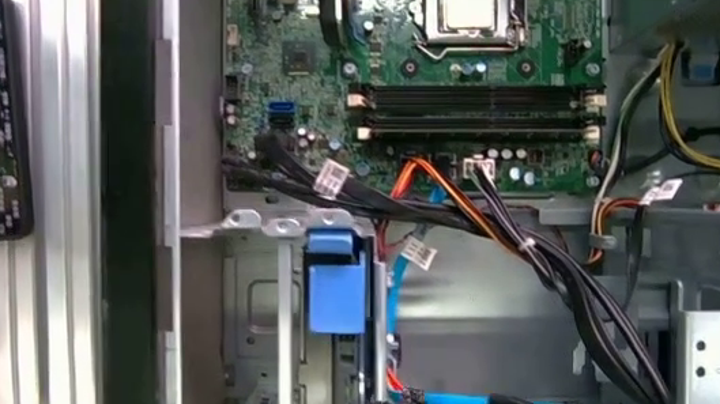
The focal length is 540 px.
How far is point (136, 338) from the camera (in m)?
0.192
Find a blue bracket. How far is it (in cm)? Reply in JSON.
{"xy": [336, 261], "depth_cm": 21.1}
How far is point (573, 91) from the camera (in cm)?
33.9
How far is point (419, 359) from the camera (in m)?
0.366
